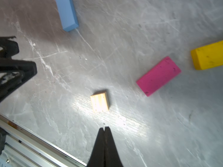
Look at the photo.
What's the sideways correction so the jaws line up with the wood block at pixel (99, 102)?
Left by 0.010 m.
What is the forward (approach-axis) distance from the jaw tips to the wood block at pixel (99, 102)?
0.081 m.
